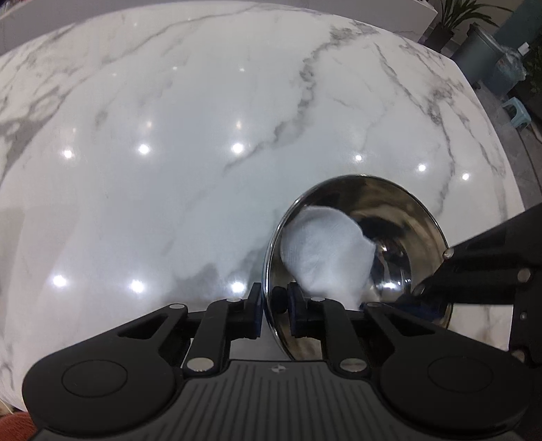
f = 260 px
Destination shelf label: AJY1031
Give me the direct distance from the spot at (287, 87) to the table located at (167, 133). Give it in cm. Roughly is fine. ~13 centimeters
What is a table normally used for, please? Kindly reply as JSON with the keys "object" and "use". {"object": "table", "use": "providing a flat surface to put things on, eat at or work at"}
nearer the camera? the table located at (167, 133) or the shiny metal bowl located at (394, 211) the shiny metal bowl
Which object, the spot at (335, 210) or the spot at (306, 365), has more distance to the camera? the spot at (335, 210)
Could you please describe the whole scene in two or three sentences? A black gripper reaches over a glossy white surface with grey marble-like veins, which reflects several small lights. A round, dark metallic bowl with a soft-looking white item inside is by the gripper. Some green leaves are visible in the top right corner.
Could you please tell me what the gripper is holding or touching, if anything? The gripper is right at the rim of the metallic bowl, but it isn't clear whether it has a firm hold on it.
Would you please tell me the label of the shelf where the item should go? Shelf label AJY1031
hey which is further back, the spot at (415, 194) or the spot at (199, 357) the spot at (415, 194)
